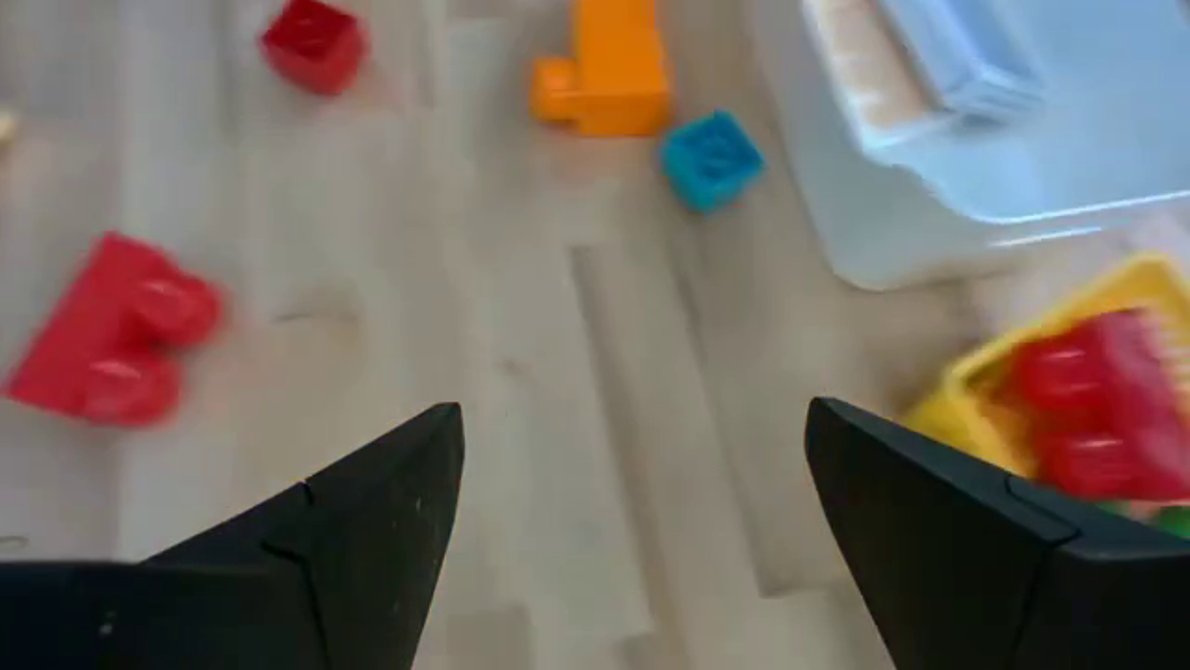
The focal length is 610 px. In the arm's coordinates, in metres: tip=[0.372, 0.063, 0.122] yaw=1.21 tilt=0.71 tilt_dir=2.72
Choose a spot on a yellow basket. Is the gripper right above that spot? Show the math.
Yellow basket: at (960, 415)
Going straight down, the gripper lands at: (603, 496)
Error right in the image ≈ 0.119 m
Error up in the image ≈ 0.024 m
Image right, in the arm's axes = (cos(yaw), sin(yaw)) = (cos(1.21), sin(1.21)) = (0.353, 0.936)
Image up, in the arm's axes = (-sin(yaw), cos(yaw)) = (-0.936, 0.353)
Move = error right · image right + error up · image up = 0.119 · (0.353, 0.936) + 0.024 · (-0.936, 0.353) = (0.020, 0.120) m
Target = tip + move = (0.372, 0.063) + (0.020, 0.120) = (0.392, 0.183) m
Length of the move = √(0.020² + 0.120²) = 0.122 m
Lined up (within 0.02 m)? 0.122 ≥ 0.02, so no
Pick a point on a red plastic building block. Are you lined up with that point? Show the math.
Red plastic building block: at (97, 373)
Going straight down, the gripper lands at: (603, 496)
Error right in the image ≈ -0.171 m
Error up in the image ≈ 0.035 m
Image right, in the arm's axes = (cos(yaw), sin(yaw)) = (cos(1.21), sin(1.21)) = (0.353, 0.936)
Image up, in the arm's axes = (-sin(yaw), cos(yaw)) = (-0.936, 0.353)
Move = error right · image right + error up · image up = -0.171 · (0.353, 0.936) + 0.035 · (-0.936, 0.353) = (-0.093, -0.148) m
Target = tip + move = (0.372, 0.063) + (-0.093, -0.148) = (0.279, -0.085) m
Length of the move = √((-0.093)² + (-0.148)²) = 0.175 m
Lined up (within 0.02 m)? 0.175 ≥ 0.02, so no
